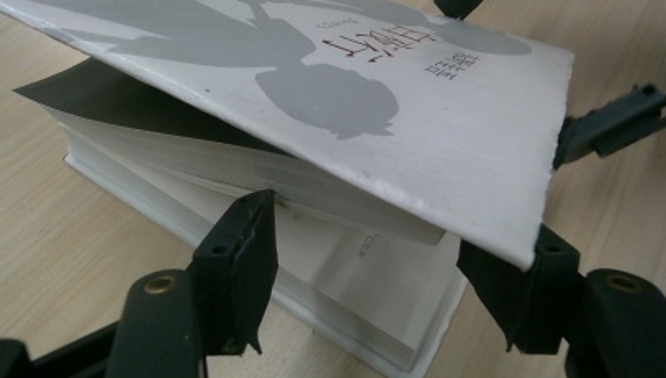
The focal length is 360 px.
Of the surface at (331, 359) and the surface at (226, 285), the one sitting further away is the surface at (331, 359).
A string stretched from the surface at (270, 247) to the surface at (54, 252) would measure 5.8 in.
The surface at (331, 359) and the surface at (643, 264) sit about 5.2 in from each other.
